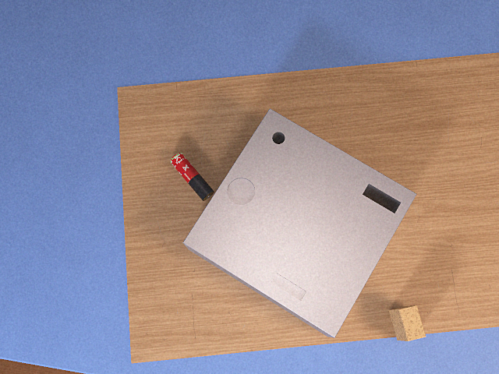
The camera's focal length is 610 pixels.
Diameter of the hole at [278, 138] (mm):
15 mm
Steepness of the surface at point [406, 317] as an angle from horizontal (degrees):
1 deg
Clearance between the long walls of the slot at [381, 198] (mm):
15 mm
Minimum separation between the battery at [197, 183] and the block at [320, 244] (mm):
11 mm
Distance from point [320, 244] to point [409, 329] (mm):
135 mm
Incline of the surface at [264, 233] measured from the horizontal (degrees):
0 deg
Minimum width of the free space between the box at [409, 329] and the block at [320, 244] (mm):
46 mm
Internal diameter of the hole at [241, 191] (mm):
32 mm
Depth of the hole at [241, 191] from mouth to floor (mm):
4 mm
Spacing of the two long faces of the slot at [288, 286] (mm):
12 mm
